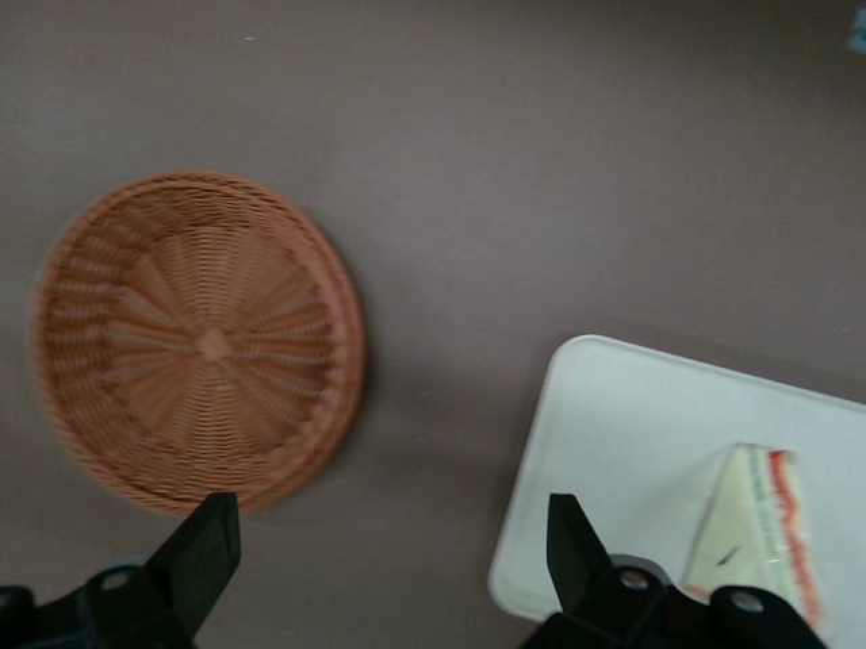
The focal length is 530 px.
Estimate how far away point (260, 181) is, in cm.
47.6
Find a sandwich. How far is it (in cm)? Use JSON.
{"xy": [758, 532], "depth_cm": 41.2}
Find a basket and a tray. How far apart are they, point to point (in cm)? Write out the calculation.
Basket: pixel (196, 338), depth ≈ 47.7 cm
Tray: pixel (637, 446), depth ≈ 46.2 cm
Gap in the image plane ≈ 40.8 cm
Depth gap = 47.7 - 46.2 = 1.5 cm
Distance = sqrt(gap in the image plane^2 + depth gap^2) = sqrt(40.8^2 + 1.5^2) = 40.8 cm
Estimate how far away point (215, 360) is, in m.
0.47
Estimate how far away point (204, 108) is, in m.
0.48
